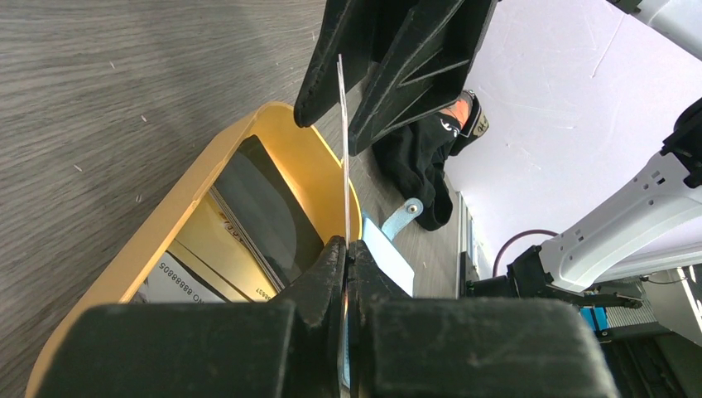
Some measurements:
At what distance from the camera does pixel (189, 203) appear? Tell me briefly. Maybe 5.1 inches.
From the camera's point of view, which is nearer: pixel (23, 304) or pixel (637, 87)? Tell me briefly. Pixel (23, 304) is closer to the camera.
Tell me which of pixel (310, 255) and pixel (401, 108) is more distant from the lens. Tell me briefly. That's pixel (310, 255).
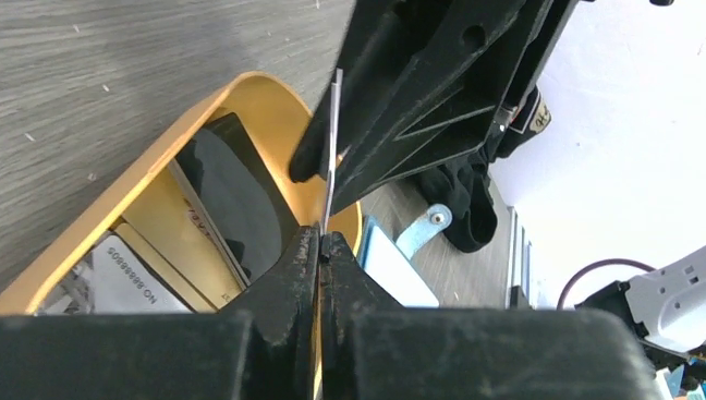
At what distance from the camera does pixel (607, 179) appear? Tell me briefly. Maybe 29.5 inches.
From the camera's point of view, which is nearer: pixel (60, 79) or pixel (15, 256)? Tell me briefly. Pixel (15, 256) is closer to the camera.
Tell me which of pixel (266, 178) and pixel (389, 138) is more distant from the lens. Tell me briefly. That's pixel (266, 178).
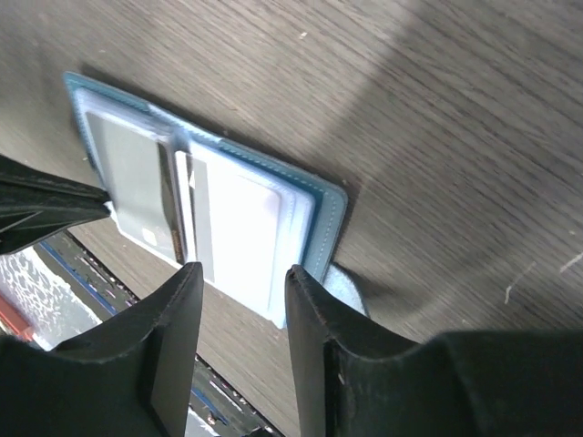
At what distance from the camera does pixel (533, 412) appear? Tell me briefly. Maybe 1.2 inches.
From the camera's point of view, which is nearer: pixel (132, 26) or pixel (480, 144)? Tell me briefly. Pixel (480, 144) is closer to the camera.
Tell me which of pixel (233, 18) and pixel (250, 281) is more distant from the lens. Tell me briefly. That's pixel (250, 281).
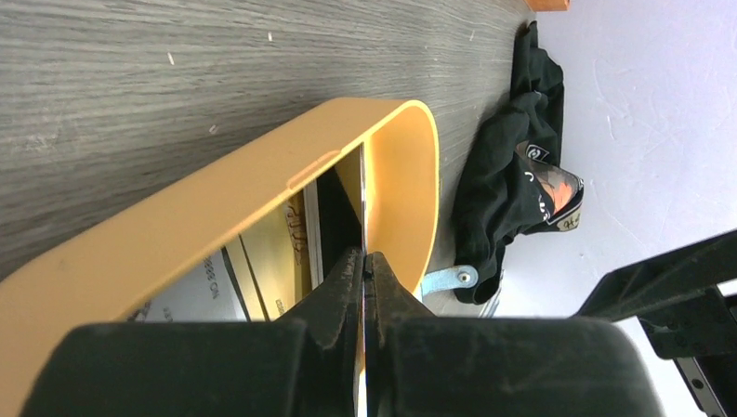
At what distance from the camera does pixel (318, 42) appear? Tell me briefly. Maybe 6.8 inches.
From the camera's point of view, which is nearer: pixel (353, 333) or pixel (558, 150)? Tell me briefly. Pixel (353, 333) is closer to the camera.
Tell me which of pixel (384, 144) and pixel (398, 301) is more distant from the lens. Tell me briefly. That's pixel (384, 144).
